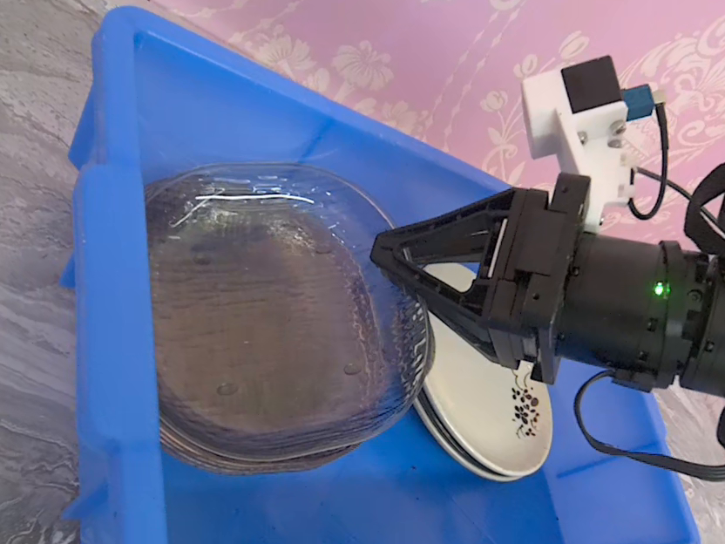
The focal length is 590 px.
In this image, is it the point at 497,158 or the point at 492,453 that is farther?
the point at 497,158

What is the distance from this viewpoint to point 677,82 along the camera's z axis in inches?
21.69

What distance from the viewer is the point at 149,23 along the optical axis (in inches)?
9.99

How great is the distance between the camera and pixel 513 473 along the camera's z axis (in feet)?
1.177

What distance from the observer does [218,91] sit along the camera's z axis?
279 mm

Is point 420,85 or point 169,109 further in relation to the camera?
point 420,85

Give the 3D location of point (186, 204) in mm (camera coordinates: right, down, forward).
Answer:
(-85, -28, 300)

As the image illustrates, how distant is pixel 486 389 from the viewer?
413 millimetres

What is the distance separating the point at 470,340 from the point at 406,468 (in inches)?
4.25

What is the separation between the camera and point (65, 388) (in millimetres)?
260

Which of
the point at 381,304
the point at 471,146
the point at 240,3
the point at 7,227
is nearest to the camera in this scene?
the point at 7,227

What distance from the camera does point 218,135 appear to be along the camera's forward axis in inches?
11.79

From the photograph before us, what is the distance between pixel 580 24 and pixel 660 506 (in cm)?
35.0

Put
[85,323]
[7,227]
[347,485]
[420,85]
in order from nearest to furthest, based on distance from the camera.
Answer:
[85,323], [7,227], [347,485], [420,85]

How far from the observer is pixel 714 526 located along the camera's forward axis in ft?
1.950

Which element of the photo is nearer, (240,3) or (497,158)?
(240,3)

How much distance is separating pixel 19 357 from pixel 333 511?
6.42 inches

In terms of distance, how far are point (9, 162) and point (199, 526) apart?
0.603ft

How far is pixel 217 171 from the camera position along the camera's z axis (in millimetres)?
313

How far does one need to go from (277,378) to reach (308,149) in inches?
4.44

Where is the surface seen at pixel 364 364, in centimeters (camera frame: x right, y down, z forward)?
(0.2, 5.0, 32.7)

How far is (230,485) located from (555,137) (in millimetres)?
230

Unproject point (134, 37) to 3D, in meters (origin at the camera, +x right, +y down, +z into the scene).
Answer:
(-0.087, -0.082, 0.247)
